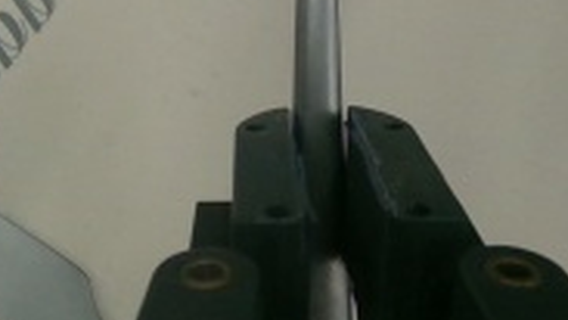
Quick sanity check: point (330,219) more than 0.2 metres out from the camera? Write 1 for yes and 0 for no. 0
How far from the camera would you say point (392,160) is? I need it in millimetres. 84 millimetres
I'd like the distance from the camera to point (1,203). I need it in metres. 0.171 metres
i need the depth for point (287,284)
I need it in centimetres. 7.1 centimetres
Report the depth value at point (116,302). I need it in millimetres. 176 millimetres
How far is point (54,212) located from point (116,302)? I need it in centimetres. 2.9 centimetres
